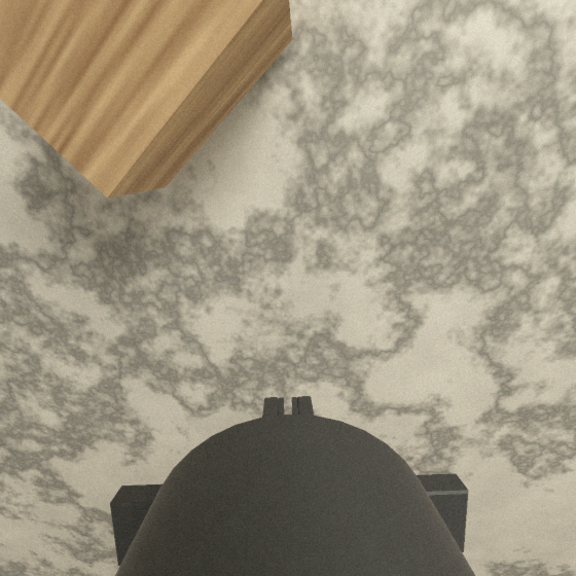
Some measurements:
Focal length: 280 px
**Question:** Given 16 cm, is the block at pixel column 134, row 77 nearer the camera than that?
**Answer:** Yep

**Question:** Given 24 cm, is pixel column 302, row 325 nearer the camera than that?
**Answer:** Yep

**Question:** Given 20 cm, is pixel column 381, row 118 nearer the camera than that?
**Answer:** Yep

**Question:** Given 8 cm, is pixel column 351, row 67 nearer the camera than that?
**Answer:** Nope

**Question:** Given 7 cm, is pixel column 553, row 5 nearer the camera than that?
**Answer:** Nope

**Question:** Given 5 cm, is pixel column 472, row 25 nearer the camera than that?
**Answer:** Nope

